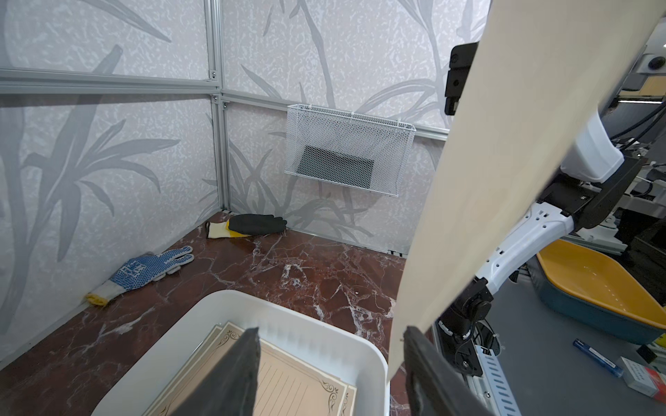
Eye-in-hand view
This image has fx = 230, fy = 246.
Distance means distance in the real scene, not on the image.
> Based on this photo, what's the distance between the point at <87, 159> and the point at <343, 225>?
680 mm.
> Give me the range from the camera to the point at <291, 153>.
706 mm.
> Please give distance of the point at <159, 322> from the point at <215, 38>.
718 mm.
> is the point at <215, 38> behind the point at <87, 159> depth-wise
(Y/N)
Y.
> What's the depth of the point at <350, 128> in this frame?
700 mm.
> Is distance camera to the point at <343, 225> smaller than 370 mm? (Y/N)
N.
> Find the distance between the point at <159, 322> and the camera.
459 mm.
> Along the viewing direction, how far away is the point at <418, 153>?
725 mm.
